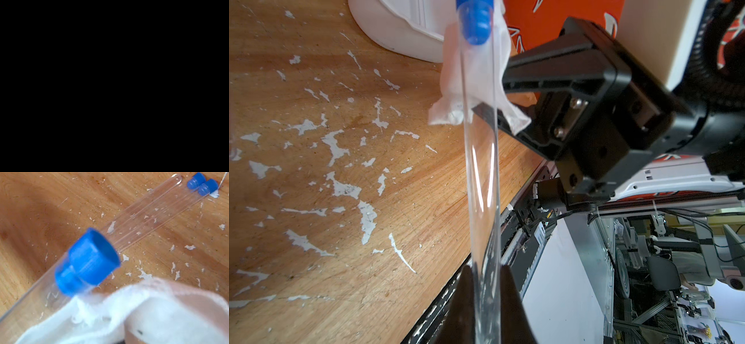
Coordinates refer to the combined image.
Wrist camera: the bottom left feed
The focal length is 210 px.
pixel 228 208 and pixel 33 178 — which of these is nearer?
pixel 228 208

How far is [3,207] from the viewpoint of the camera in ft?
1.128

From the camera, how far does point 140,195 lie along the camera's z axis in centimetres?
29.2

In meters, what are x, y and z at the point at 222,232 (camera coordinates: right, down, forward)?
(0.128, -0.030, 0.252)

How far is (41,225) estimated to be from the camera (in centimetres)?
31.4

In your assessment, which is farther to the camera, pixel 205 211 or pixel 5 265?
pixel 5 265

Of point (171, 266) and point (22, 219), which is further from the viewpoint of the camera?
point (22, 219)

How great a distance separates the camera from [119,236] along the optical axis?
0.279 meters

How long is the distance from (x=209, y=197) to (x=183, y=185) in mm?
35

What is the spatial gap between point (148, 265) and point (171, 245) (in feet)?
0.118

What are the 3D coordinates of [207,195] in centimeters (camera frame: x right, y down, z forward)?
(12.0, -7.7, 26.5)

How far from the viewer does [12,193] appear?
34.9 centimetres

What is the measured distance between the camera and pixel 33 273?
29.4 cm

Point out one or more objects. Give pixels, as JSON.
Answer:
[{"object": "white tissue", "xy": [171, 324]}, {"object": "blue cap", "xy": [90, 260]}]

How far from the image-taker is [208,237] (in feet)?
0.833

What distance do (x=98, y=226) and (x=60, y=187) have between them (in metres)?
0.100

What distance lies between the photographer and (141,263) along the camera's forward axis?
264mm

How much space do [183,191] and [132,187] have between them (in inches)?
2.80
